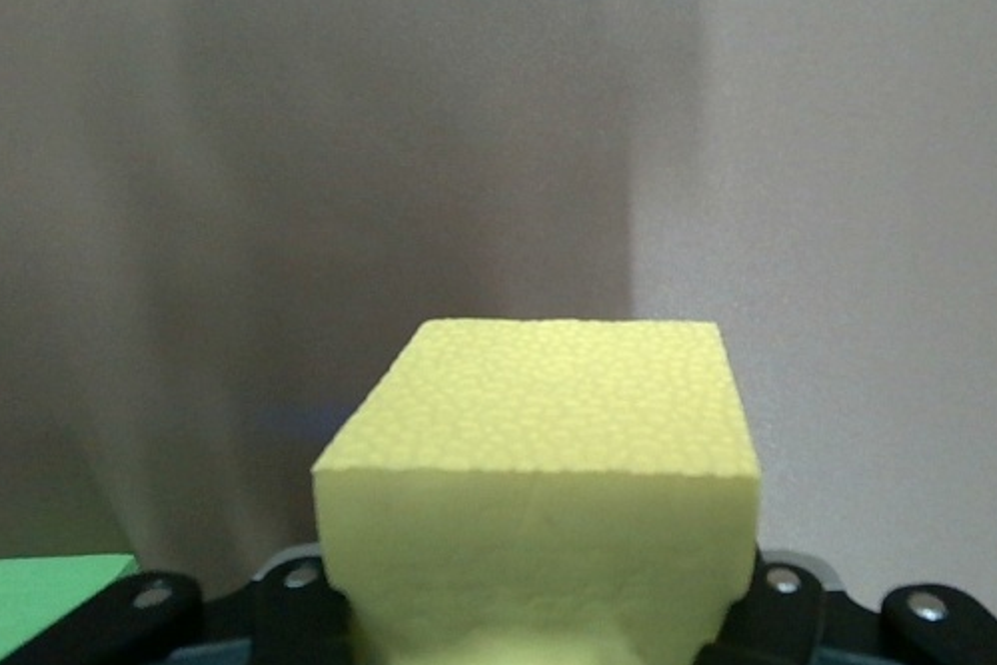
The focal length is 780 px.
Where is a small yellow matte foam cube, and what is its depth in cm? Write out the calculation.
Location: (538, 476)
Edge pixels: (316, 505), (755, 512)
Size in pixels = sqrt((755 - 316)**2 + (512 - 505)**2) = 439 px
Physical size ~ 5.9 cm
Depth = focal length * physical size / size in pixels = 780 * 5.9 / 439 = 10.5 cm
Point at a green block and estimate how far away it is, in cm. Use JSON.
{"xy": [18, 596], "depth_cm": 23.7}
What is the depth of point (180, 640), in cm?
10.3
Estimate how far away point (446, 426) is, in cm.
11.2
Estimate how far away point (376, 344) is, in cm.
24.0
